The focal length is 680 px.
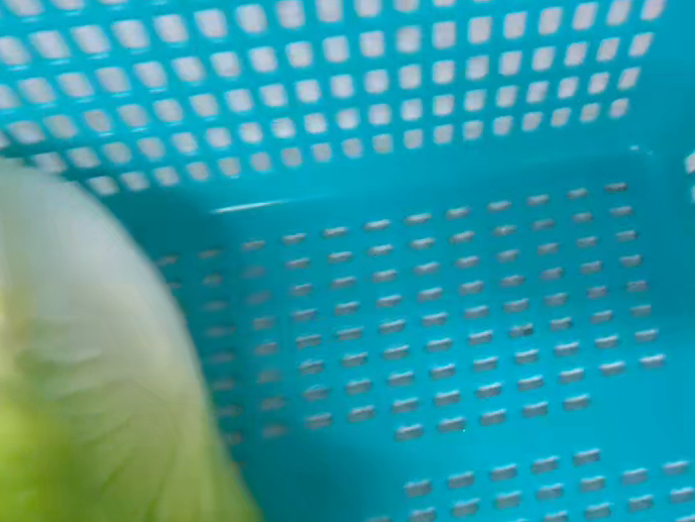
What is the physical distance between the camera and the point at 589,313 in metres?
0.238

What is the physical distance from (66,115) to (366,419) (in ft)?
0.413

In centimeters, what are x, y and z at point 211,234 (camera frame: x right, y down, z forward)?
(-4.7, -0.7, 25.6)

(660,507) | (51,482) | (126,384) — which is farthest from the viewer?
(660,507)

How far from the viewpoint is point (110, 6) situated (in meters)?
0.187

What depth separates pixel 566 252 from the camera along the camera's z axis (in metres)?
0.246

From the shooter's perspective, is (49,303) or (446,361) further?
(446,361)

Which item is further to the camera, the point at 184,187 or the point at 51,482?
the point at 184,187

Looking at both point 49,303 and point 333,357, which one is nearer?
point 49,303

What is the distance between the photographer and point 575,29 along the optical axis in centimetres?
21.0

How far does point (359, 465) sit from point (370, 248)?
0.239ft

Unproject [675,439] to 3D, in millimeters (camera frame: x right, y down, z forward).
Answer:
(117, 59, 223)

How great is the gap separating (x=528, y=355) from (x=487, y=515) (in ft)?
0.181

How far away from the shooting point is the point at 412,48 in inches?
8.23

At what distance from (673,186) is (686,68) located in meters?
0.039

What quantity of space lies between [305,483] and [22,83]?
0.450 feet

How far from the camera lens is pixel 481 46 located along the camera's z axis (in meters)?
0.211

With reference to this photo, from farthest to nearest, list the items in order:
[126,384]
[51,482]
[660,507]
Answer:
1. [660,507]
2. [126,384]
3. [51,482]

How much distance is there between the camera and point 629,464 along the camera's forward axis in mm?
222

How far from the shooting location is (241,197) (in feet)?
0.829

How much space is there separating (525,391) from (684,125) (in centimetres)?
10.5

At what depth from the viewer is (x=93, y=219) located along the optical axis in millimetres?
200

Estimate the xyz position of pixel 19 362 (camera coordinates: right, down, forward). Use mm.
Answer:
(-73, 23, 163)
